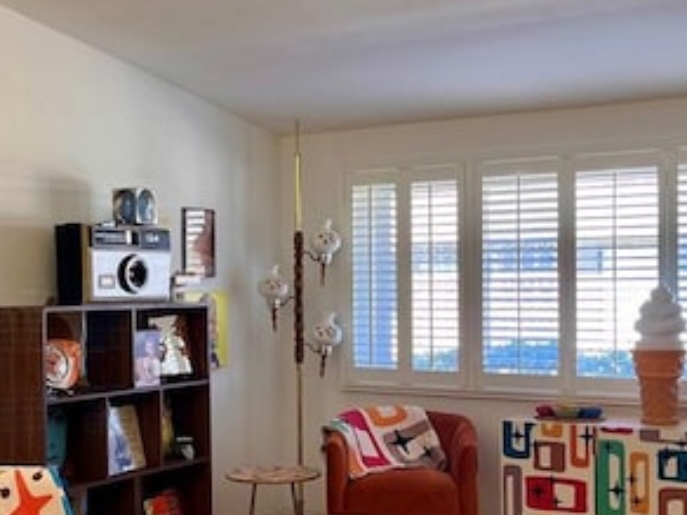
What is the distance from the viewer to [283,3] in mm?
4326

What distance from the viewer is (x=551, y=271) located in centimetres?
565

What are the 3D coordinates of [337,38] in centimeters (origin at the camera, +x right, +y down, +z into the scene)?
(-3, -93, 472)

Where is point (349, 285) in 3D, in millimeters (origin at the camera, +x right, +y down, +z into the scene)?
(29, 162, 6240)

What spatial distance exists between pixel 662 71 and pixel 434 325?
1.79 m

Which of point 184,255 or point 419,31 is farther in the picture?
point 184,255

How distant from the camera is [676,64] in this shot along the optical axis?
488 cm

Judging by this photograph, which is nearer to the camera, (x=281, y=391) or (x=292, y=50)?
(x=292, y=50)

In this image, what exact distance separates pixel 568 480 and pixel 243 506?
1.86 m

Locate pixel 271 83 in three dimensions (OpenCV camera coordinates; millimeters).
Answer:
(-359, -858, 5428)

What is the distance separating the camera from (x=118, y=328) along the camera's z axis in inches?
190

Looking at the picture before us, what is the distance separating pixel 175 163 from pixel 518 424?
2.13m

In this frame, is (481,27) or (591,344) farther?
(591,344)

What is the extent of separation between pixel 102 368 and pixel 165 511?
2.59 feet

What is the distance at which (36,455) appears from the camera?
14.2 ft

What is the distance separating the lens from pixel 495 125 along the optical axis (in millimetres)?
5842

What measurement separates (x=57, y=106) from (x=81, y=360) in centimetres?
113

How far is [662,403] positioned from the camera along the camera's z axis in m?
5.11

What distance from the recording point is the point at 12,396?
437cm

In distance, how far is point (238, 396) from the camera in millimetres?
6008

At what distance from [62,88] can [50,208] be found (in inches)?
21.2
